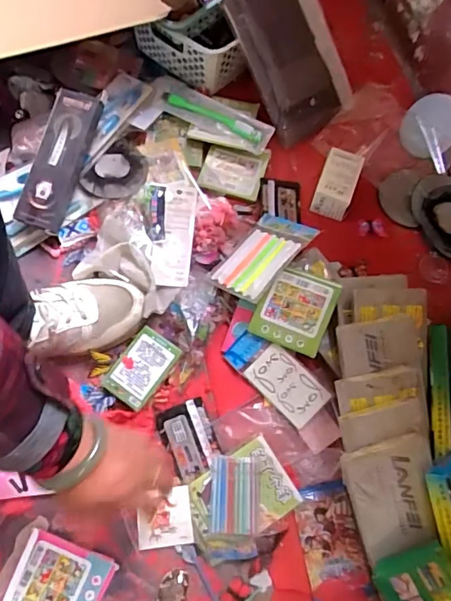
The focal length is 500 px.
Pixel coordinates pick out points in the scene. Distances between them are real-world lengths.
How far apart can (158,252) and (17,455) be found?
33.9cm

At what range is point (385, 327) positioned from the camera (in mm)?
559

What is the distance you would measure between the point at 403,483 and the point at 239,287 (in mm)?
288

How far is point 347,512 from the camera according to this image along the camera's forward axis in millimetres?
573

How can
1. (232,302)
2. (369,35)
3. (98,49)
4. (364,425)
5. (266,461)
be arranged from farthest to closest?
(369,35), (98,49), (232,302), (266,461), (364,425)

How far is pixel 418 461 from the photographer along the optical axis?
509 mm

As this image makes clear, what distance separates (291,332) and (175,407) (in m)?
0.170

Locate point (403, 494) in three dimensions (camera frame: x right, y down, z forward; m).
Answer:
(0.185, 0.201, 0.512)

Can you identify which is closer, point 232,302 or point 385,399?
point 385,399

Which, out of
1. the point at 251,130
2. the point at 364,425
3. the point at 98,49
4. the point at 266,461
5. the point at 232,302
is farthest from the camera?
the point at 98,49

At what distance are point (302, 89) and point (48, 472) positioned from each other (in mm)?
615

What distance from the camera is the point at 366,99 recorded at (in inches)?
30.53

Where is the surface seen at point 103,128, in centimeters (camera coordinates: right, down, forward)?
(-17.5, -24.6, 71.1)

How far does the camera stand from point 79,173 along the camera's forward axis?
693mm

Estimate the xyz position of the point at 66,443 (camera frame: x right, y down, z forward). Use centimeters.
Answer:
(-13.1, 11.8, 40.9)

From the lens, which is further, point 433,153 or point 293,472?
point 433,153

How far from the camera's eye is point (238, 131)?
28.77 inches

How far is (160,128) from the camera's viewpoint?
0.749 m

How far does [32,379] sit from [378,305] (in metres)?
0.398

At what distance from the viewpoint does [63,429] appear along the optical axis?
0.402 m

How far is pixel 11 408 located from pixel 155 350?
274 millimetres

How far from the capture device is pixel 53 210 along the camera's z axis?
2.119 feet

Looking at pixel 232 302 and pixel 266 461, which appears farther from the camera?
pixel 232 302
